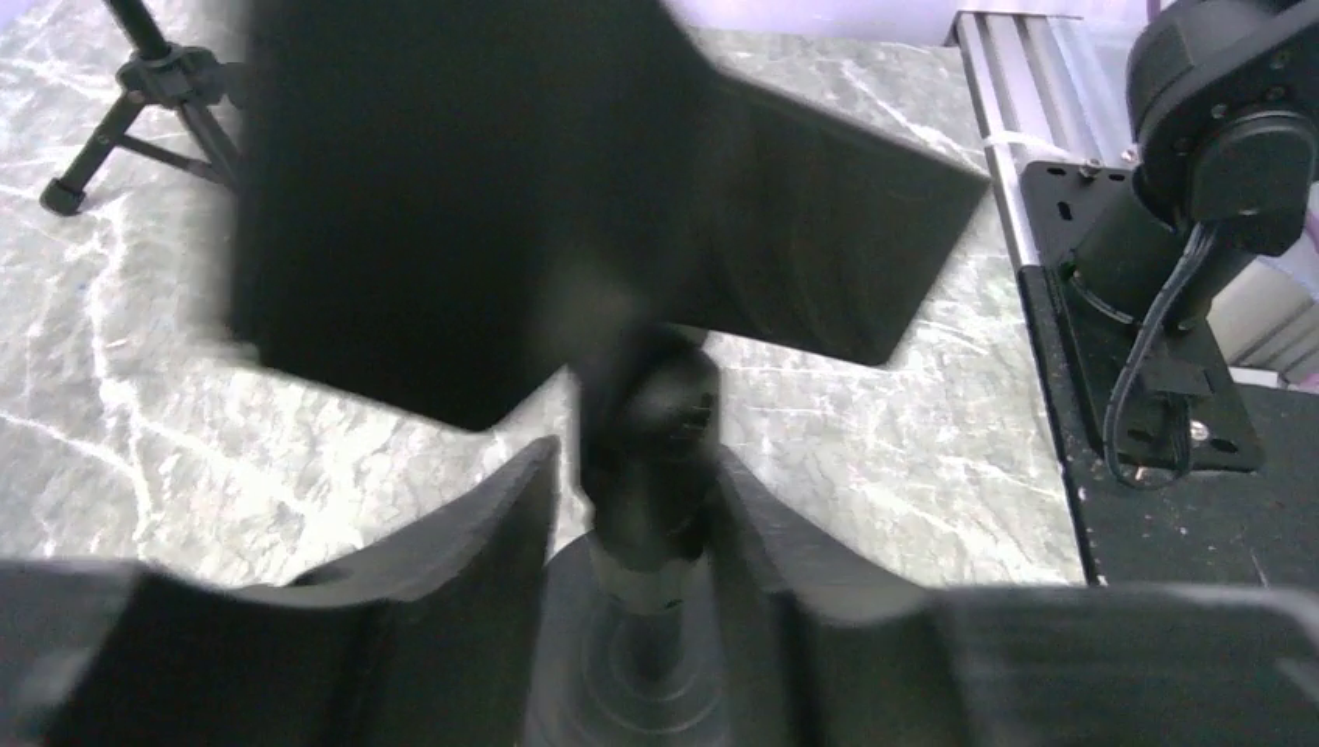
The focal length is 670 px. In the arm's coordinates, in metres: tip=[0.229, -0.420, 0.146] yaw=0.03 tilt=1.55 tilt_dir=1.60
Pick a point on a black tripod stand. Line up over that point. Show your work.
Black tripod stand: pixel (171, 77)
Where the gripper would land: (646, 635)
Offset right in the picture ≈ -0.226 m
Offset up in the picture ≈ 0.225 m
Picture right, in the arm's axes = (cos(yaw), sin(yaw)) = (cos(0.03), sin(0.03)) = (1.000, 0.030)
Picture up, in the arm's axes = (-sin(yaw), cos(yaw)) = (-0.030, 1.000)
Move = offset right × picture right + offset up × picture up = -0.226 × (1.000, 0.030) + 0.225 × (-0.030, 1.000) = (-0.233, 0.218) m
New position = tip + move = (0.229, -0.420) + (-0.233, 0.218) = (-0.004, -0.202) m
Distance to move = √((-0.233)² + 0.218²) = 0.319 m
Already lined up (within 0.02 m)? 0.319 ≥ 0.02, so no
